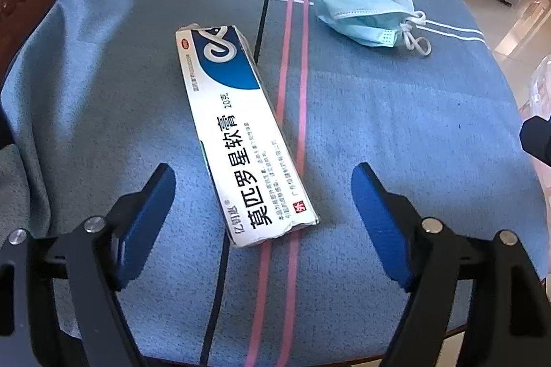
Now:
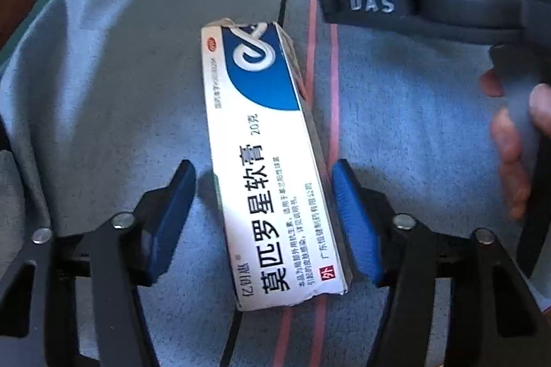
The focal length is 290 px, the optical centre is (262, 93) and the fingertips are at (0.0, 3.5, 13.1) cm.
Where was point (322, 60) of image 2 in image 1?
[292, 80]
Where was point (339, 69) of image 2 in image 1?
[307, 88]
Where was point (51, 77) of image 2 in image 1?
[51, 83]
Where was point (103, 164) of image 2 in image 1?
[100, 163]
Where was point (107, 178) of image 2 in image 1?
[104, 176]
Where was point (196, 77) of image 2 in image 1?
[181, 86]
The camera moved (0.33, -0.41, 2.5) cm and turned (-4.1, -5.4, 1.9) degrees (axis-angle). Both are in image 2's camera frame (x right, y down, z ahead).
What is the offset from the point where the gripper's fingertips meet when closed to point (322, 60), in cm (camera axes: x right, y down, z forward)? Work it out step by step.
Same point in image 1: (292, 80)
Lens distortion: small
With the camera's turn undone = (292, 80) rotated by (4.1, 5.4, -1.9) degrees = (319, 57)
Disparity in x = 319 − 322 = -3 px, too small to triangulate
Depth by eye ≈ 15.6 cm
Right of the camera = (x − centre x) × depth / focal length = (322 − 262) × 15.6 / 290 = 3.2 cm
Down from the camera = (y − centre y) × depth / focal length = (60 − 93) × 15.6 / 290 = -1.8 cm
From the fingertips = (right, down, depth) − fingertips = (3.2, -1.8, 15.6) − (0.0, 3.5, 13.1) = (3.2, -5.3, 2.5) cm
Between the fingers? no
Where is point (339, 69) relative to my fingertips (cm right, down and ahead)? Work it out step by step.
Same point in image 1: (307, 88)
Lens distortion: small
With the camera's turn undone = (307, 88) rotated by (4.1, 5.4, -1.9) degrees = (335, 65)
Disparity in x = 335 − 339 = -4 px, too small to triangulate
Depth by eye ≈ 15.2 cm
Right of the camera ≈ 4.2 cm
Down from the camera ≈ -1.3 cm
From the fingertips = (right, down, depth) − fingertips = (4.2, -1.3, 15.2) − (0.0, 3.5, 13.1) = (4.2, -4.8, 2.1) cm
Between the fingers? no
